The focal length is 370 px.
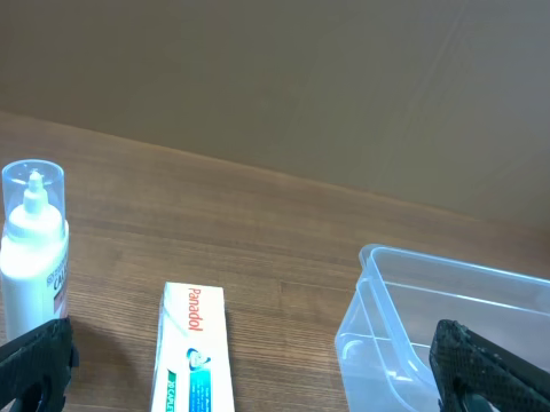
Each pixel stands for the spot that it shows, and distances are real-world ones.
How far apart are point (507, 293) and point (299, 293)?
18.5 cm

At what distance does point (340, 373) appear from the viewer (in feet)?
1.020

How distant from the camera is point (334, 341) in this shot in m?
0.340

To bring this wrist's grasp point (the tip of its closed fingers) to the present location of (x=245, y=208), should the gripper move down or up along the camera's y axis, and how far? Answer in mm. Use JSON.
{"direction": "up", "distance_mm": 30}

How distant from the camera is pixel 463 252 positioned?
1.870ft

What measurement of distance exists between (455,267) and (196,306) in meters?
0.214

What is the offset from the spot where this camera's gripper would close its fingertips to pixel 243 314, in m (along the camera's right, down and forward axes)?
(-0.023, 0.064, 0.242)

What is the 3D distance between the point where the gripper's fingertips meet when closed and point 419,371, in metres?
0.147

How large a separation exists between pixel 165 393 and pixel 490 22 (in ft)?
1.973

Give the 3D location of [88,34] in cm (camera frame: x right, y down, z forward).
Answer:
(-25.8, -23.7, 49.8)

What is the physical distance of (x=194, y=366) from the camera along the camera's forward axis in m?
0.245

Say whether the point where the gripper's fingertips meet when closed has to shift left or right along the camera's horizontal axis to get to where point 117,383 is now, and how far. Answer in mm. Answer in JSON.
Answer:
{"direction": "left", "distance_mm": 102}

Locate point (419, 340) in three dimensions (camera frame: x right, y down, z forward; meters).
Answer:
(0.138, 0.128, 0.360)

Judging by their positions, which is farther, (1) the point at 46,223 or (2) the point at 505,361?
(1) the point at 46,223

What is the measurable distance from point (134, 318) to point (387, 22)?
0.490 m

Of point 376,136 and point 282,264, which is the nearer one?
point 282,264

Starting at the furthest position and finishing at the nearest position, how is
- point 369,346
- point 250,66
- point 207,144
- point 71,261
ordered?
point 207,144
point 250,66
point 71,261
point 369,346

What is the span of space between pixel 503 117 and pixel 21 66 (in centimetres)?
73.4

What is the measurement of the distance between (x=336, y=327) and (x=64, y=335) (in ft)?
0.985

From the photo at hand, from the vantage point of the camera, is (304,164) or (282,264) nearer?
(282,264)

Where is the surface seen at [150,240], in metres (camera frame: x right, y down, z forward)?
(-0.132, 0.037, 0.386)

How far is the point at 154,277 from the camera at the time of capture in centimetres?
34.4

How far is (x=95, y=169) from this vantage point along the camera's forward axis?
1.562 ft

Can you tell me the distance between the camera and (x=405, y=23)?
0.520 meters

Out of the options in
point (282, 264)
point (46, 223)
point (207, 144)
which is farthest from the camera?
point (207, 144)

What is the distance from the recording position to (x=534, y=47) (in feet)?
1.803

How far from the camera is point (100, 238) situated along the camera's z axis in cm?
36.7
